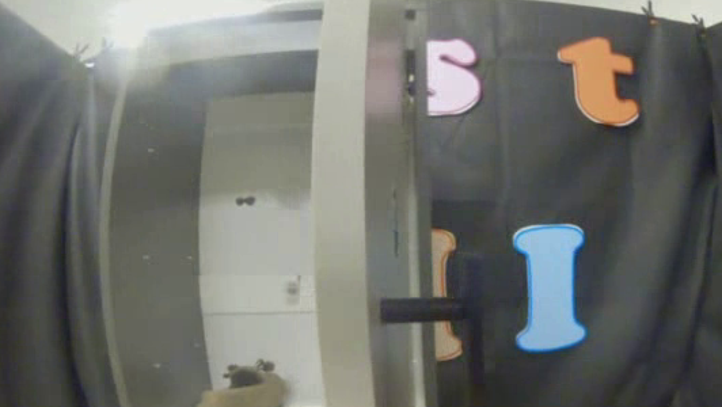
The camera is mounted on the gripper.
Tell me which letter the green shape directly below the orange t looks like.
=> The shape below the orange t is blue, not green, and it looks like a capital I.
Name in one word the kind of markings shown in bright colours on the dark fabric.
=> Letters
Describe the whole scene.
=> A pale, upright panel or door edge with a dark bar-like handle stands in the middle of the view, beside a recess with grey and white surfaces. Dark curtains hang on both sides, and those on the right carry colourful letter shapes. A bright light shines at the top left.
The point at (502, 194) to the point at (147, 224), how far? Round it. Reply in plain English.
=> About 0.73 metres, straight-line.
